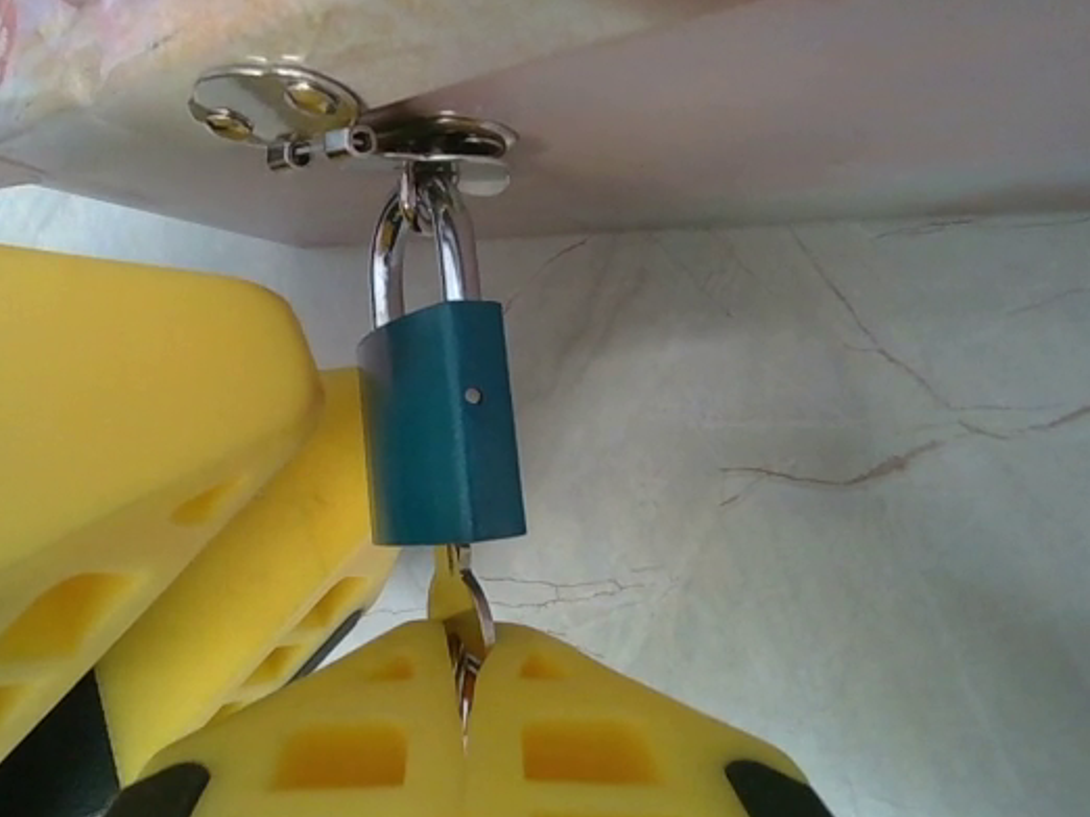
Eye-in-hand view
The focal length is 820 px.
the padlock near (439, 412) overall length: 42 millimeters
